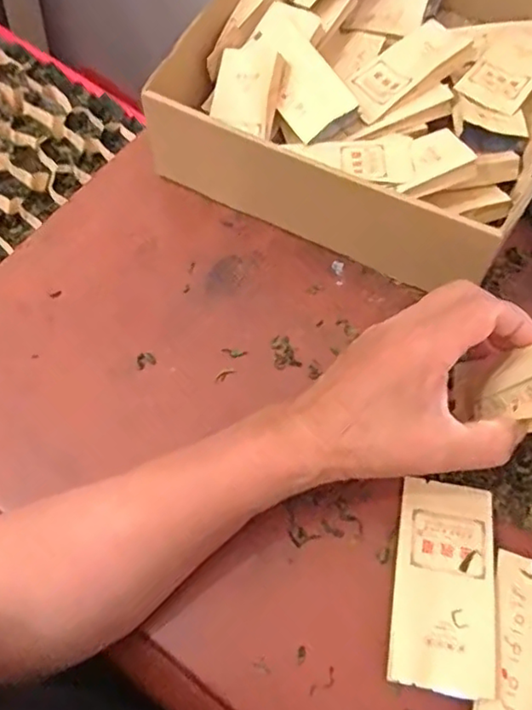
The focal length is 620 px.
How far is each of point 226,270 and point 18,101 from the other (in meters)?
0.358

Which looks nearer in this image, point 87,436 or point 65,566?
point 65,566

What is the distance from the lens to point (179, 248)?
465 mm

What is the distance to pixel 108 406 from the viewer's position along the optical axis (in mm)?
416

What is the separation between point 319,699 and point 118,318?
26.5cm

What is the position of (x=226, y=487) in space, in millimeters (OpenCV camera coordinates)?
(-20, 67, 320)

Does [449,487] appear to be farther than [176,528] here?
Yes

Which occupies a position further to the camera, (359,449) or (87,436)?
(87,436)

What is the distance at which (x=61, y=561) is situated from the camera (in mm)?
311

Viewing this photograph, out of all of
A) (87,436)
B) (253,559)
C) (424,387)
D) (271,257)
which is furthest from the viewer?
(271,257)

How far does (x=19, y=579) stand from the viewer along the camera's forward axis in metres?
0.307

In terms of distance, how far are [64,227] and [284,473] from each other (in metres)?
0.280

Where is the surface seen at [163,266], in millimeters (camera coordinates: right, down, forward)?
(-76, -65, 456)

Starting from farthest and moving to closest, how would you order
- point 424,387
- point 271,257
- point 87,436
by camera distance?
point 271,257 > point 87,436 > point 424,387

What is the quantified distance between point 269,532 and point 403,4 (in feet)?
1.485

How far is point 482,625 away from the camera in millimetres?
338

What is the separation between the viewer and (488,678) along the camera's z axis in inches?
12.79

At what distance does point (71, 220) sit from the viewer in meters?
0.481

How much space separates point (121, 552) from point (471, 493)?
206mm

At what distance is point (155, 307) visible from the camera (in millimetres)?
443

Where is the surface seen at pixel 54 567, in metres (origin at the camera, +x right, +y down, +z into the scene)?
(-0.103, 0.103, 0.310)

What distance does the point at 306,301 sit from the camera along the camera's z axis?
0.441m

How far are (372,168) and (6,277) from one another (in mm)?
285
